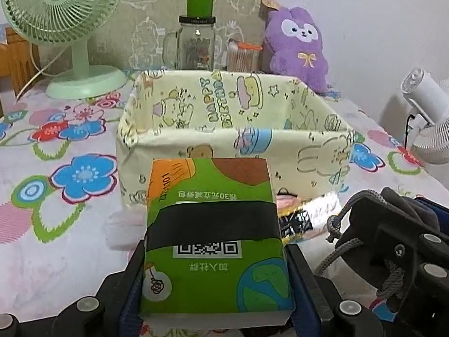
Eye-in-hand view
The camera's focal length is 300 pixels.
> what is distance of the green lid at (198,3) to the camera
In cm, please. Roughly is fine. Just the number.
50
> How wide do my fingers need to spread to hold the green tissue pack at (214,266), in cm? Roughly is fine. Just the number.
5
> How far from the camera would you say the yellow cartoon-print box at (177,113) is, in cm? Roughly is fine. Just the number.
35
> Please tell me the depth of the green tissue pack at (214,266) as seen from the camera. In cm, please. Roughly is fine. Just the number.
10
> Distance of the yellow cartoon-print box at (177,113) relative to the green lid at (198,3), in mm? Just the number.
285
